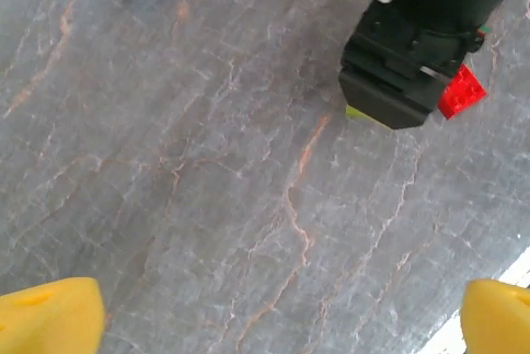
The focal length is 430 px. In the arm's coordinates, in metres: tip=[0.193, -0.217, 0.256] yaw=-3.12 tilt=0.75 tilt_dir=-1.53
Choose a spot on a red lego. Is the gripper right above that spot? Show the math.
Red lego: at (463, 91)
Going straight down, the gripper lands at: (291, 280)
Error right in the picture: about 0.140 m
Error up in the picture: about 0.142 m
Picture right, in the arm's axes = (cos(yaw), sin(yaw)) = (cos(-3.12), sin(-3.12)) = (-1.000, -0.022)
Picture up, in the arm's axes = (-sin(yaw), cos(yaw)) = (0.022, -1.000)
Move = error right * picture right + error up * picture up = 0.140 * (-1.000, -0.022) + 0.142 * (0.022, -1.000) = (-0.137, -0.145) m
New position = tip + move = (0.193, -0.217) + (-0.137, -0.145) = (0.056, -0.362) m
Distance to move = sqrt((-0.137)^2 + (-0.145)^2) = 0.199 m
Lined up (within 0.02 m)? 0.199 >= 0.02, so no
